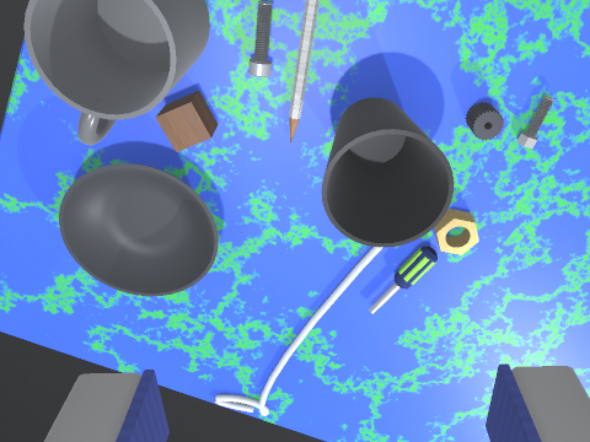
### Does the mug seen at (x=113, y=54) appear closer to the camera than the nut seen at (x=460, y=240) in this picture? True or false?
True

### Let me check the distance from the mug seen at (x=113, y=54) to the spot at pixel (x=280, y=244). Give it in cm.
19 cm

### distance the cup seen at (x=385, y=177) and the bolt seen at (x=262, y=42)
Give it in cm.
13 cm

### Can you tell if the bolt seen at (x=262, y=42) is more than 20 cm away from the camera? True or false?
True

